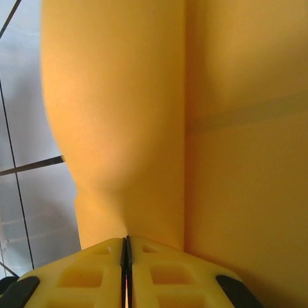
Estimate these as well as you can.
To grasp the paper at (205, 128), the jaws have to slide right.
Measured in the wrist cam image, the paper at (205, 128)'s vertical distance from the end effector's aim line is 5 cm up.
